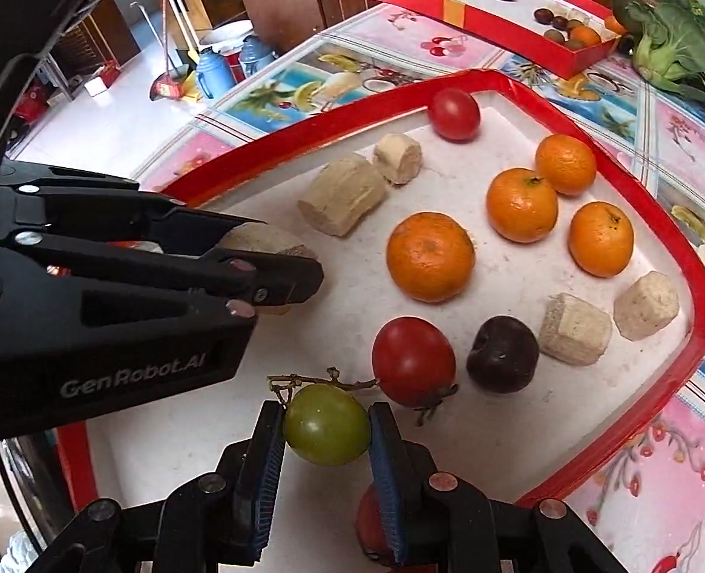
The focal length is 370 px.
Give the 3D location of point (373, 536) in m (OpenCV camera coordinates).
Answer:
(0.008, 0.075, 0.094)

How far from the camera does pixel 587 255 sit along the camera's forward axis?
144 mm

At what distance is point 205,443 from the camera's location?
0.447ft

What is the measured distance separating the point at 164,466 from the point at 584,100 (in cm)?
36.9

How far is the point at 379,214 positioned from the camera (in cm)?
18.5

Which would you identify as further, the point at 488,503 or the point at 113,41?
the point at 113,41

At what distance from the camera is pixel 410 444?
9.3 centimetres

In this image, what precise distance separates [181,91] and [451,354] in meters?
2.151

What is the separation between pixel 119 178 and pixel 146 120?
2.127 metres

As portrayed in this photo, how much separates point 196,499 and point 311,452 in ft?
0.144

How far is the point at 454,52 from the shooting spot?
0.276 metres

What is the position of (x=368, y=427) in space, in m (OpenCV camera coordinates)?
(0.005, 0.042, 0.107)

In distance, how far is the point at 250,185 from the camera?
0.198 meters

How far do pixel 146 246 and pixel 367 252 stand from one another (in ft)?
0.403

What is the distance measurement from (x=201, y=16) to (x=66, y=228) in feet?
6.898

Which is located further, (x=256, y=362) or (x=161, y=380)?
(x=256, y=362)

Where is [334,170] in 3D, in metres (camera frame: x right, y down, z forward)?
(-0.008, -0.054, 0.167)

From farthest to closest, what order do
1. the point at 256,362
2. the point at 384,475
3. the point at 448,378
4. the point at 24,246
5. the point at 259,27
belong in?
the point at 259,27
the point at 256,362
the point at 448,378
the point at 384,475
the point at 24,246

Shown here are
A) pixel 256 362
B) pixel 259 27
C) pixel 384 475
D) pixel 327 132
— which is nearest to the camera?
pixel 384 475

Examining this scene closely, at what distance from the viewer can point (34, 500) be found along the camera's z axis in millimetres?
120

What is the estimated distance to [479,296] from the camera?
15.6 centimetres

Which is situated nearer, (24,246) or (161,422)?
(24,246)

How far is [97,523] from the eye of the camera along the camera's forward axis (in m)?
0.050
